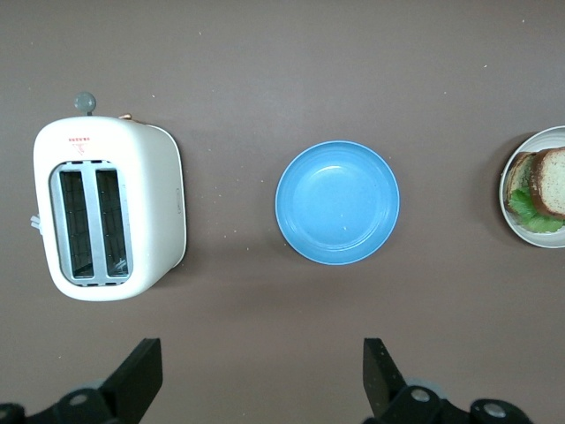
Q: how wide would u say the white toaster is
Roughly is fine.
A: 18 cm
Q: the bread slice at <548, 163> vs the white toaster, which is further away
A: the bread slice
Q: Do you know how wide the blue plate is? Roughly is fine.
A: 20 cm
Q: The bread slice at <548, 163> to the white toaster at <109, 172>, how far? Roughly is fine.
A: 61 cm
